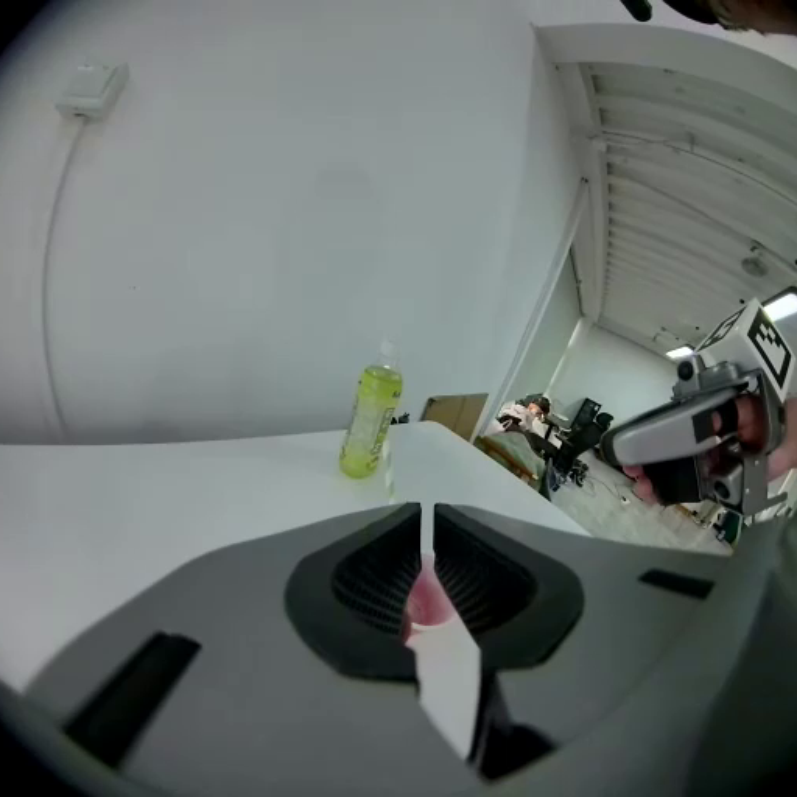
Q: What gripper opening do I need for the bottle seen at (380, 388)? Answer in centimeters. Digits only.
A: 5.5
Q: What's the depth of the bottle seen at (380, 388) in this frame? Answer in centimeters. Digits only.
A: 30.8
